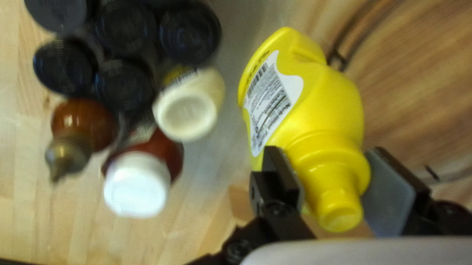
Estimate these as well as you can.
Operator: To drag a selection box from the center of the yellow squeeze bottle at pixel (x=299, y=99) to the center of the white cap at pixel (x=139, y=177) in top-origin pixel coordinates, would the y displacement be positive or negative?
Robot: Positive.
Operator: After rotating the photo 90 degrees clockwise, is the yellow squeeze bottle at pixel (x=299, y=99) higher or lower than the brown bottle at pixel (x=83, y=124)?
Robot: Lower.
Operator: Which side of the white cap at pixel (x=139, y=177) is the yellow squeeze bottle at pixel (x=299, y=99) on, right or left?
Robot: Right.
